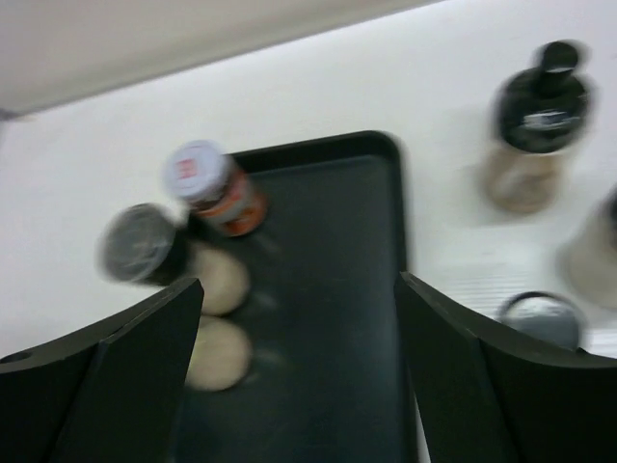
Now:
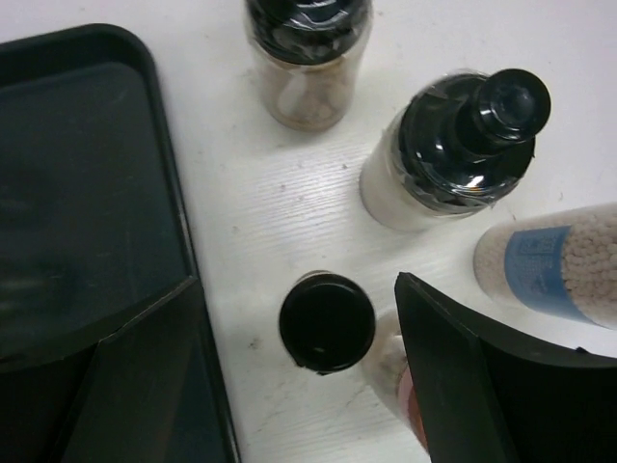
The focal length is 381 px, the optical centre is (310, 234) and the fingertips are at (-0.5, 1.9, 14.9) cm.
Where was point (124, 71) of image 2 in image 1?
[377, 162]
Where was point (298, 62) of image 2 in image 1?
[526, 149]
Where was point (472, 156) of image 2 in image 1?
out of view
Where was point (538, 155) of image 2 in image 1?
out of view
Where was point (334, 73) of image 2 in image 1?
[550, 162]
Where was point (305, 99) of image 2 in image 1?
[521, 181]
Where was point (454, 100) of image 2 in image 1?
out of view
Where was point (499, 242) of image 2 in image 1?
out of view
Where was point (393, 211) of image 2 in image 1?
[599, 276]
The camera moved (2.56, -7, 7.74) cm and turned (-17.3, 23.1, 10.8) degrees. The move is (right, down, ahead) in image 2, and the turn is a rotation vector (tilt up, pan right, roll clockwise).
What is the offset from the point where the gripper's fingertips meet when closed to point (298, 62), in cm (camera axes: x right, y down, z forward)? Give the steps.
In image 1: (526, 149)
Lens distortion: small
With the camera's turn undone = (526, 149) rotated by (17.3, -23.1, -10.8) degrees = (338, 8)
Shift in y = 8 − 62 = -54 px
Pixels from centre = 8 − 234 = -226 px
Depth = (focal length × move down − pixels from centre × move ahead) ÷ shift = (381 × (-7) − (-226) × 7.74) ÷ (-54) = (-2667 − (-1749.24)) ÷ (-54) = -917.76 ÷ (-54) = 17.0 cm
Right of the camera = (x − centre x) × depth ÷ focal length = (298 − 310) × 17.0 ÷ 381 = -0.5 cm
Down from the camera = (y − centre y) × depth ÷ focal length = (62 − 234) × 17.0 ÷ 381 = -7.7 cm
Offset = (right, down, depth) − fingertips = (-0.5, -7.7, 17.0) − (-0.5, 1.9, 14.9) = (0.0, -9.6, 2.1) cm
Would the fingertips close on that exact spot? no
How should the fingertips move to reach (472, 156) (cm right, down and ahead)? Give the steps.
In image 1: out of view, so can't triangulate
Depth by eye ≈ 14.6 cm
Right of the camera = (x − centre x) × depth ÷ focal length = (472 − 310) × 14.6 ÷ 381 = 6.2 cm
Down from the camera = (y − centre y) × depth ÷ focal length = (156 − 234) × 14.6 ÷ 381 = -3.0 cm
Offset = (right, down, depth) − fingertips = (6.2, -3.0, 14.6) − (-0.5, 1.9, 14.9) = (6.7, -4.9, -0.3) cm
Would the fingertips close on that exact spot? no
